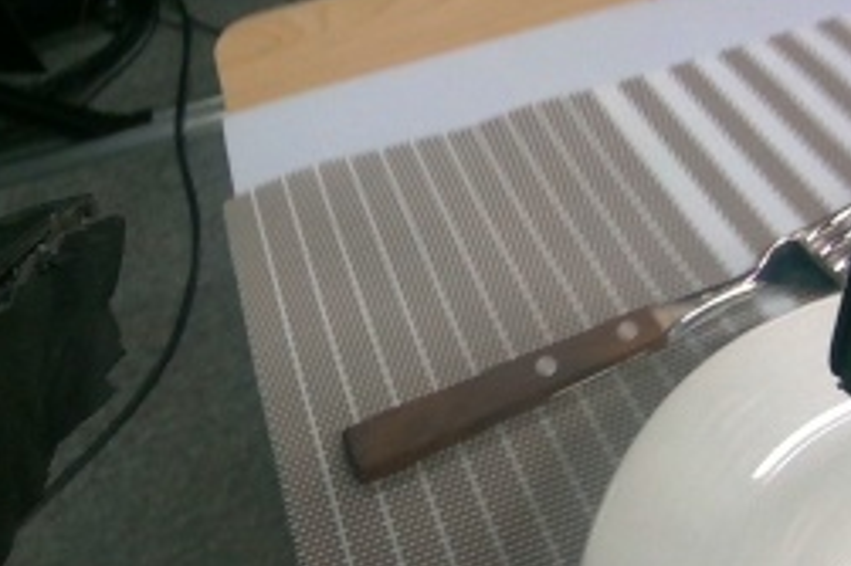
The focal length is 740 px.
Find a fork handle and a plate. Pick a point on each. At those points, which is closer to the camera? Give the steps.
Fork handle: pixel (442, 418), depth ≈ 20.5 cm
Plate: pixel (764, 513), depth ≈ 16.4 cm
Depths: 16.4 < 20.5
Closer to the camera: plate
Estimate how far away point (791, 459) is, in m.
0.168
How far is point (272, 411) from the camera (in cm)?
22.0
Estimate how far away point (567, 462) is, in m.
0.200
